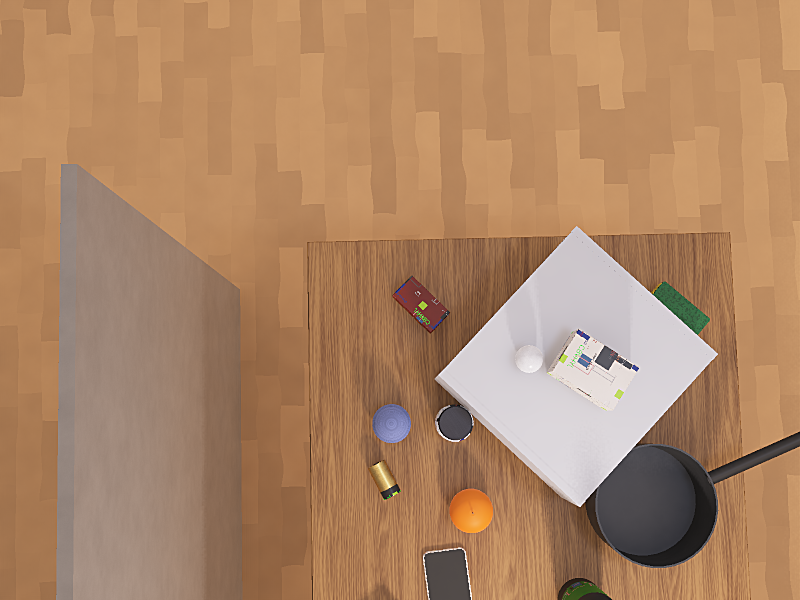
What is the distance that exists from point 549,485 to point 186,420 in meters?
0.670

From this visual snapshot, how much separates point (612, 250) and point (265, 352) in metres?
1.062

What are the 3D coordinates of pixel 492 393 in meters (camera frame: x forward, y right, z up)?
(1.670, 0.145, -0.146)

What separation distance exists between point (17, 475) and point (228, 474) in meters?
0.585

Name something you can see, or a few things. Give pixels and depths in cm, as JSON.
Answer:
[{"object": "box", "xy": [421, 304], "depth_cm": 185.2}, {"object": "pot", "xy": [665, 502], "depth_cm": 184.3}]

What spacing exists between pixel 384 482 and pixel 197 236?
1096mm

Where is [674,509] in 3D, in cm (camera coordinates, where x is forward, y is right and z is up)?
(184.2, 47.4, -36.2)

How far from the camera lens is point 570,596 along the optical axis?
1.736 meters

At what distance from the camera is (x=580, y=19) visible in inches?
107.92

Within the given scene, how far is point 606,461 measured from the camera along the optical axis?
5.443ft

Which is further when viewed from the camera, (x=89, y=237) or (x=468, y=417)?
(x=468, y=417)

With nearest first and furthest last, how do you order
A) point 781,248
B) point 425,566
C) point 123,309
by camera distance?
point 123,309 → point 425,566 → point 781,248

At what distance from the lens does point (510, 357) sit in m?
1.676

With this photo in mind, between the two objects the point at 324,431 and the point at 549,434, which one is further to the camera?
the point at 324,431

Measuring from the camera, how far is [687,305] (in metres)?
1.843

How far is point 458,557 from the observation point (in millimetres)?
1830

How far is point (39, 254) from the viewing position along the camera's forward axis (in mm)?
2678

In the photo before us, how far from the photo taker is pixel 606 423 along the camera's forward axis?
5.463ft
